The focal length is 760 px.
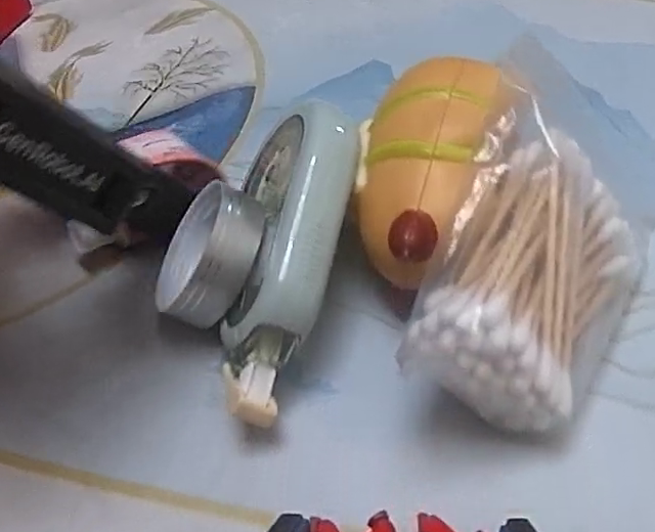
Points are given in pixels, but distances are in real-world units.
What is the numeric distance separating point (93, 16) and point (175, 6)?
0.045 metres

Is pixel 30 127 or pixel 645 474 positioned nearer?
pixel 30 127

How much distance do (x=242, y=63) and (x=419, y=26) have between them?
3.16 inches

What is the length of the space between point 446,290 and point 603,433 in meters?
0.058

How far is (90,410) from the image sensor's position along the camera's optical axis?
206mm

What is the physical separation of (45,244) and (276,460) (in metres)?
0.124

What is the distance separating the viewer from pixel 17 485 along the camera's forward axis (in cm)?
19.1

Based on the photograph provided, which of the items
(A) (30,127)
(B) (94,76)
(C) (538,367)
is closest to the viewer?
(A) (30,127)

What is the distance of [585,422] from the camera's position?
0.612ft

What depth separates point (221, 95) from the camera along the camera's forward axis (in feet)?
1.001

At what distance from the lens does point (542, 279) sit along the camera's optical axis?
17.1 centimetres

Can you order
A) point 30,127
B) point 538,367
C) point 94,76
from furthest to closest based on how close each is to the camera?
1. point 94,76
2. point 538,367
3. point 30,127

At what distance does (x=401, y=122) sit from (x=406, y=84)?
0.063 feet

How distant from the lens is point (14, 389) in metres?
0.214

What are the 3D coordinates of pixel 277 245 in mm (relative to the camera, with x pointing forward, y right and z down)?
(195, -13, -5)

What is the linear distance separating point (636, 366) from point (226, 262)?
0.374 ft

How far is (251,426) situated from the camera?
197mm

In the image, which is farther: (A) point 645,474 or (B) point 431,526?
(A) point 645,474

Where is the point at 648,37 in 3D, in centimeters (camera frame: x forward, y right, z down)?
(31.6, 14.3, -10.8)

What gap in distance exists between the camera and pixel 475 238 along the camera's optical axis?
0.178 metres

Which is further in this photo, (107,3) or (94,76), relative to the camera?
(107,3)

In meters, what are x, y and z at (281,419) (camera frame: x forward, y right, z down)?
(0.197, -0.012, 0.040)

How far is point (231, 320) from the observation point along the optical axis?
0.648 ft
